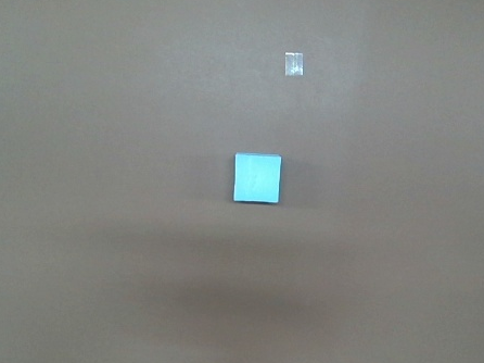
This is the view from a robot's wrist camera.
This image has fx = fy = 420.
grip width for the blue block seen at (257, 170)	5.9 cm
